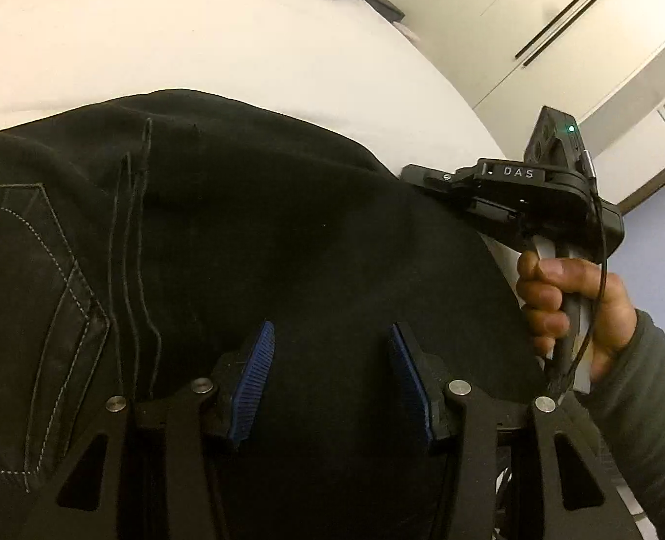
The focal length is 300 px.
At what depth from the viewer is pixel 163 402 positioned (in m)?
0.07

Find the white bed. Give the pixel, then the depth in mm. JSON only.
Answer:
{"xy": [192, 40], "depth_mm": 211}

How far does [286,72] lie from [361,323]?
257 mm

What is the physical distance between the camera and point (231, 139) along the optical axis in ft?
0.44

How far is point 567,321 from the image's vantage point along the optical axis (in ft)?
0.50

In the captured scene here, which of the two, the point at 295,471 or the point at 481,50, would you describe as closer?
the point at 295,471

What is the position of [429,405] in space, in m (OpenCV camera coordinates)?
(0.026, 0.037, 0.074)

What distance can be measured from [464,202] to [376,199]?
0.258 feet

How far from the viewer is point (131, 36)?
17.8cm

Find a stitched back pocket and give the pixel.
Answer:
[21, 290]

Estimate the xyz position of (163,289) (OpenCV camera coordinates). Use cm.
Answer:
(-6.6, 0.8, 10.5)

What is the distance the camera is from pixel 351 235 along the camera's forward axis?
156mm

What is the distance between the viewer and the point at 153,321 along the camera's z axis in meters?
0.10

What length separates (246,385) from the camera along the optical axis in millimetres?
81

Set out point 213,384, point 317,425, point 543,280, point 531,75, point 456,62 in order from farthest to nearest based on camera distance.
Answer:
1. point 456,62
2. point 531,75
3. point 543,280
4. point 317,425
5. point 213,384

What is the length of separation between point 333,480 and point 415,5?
2.33m

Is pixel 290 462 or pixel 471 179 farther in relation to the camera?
pixel 471 179

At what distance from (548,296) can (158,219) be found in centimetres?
21.8

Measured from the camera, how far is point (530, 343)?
0.532 ft
